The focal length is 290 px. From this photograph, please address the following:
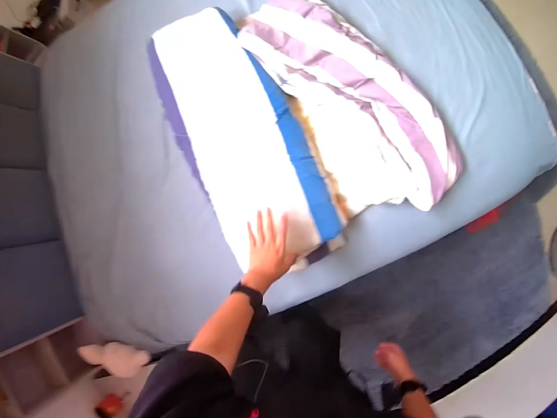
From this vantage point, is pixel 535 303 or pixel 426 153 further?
pixel 535 303

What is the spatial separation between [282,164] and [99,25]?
974 mm

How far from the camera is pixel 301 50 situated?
28.53 inches

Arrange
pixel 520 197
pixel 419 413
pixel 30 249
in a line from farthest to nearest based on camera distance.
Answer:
pixel 520 197, pixel 30 249, pixel 419 413

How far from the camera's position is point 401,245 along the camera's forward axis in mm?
813

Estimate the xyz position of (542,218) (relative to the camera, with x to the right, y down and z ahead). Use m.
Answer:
(1.494, 0.033, 1.121)

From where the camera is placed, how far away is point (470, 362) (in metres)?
1.159

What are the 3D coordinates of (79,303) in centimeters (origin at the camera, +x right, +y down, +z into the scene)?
(-68.4, 31.3, 77.8)

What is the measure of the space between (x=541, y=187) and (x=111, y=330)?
212.1 centimetres

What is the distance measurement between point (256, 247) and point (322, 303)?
28.34 inches

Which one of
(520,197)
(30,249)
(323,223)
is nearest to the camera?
(323,223)

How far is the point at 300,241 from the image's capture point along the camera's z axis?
27.66 inches

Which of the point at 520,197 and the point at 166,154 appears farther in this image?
the point at 520,197

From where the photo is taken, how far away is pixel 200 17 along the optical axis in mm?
737

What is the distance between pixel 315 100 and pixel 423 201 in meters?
0.415

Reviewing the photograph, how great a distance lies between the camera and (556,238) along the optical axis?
3.882 feet

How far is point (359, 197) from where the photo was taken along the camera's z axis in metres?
0.791

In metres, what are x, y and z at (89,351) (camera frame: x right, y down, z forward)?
(-0.639, 0.469, 0.729)

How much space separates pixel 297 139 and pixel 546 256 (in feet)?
5.497

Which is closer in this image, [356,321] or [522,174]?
[522,174]

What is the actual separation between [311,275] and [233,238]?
0.850ft

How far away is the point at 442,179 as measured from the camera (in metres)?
0.717

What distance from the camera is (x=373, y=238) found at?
80.5cm
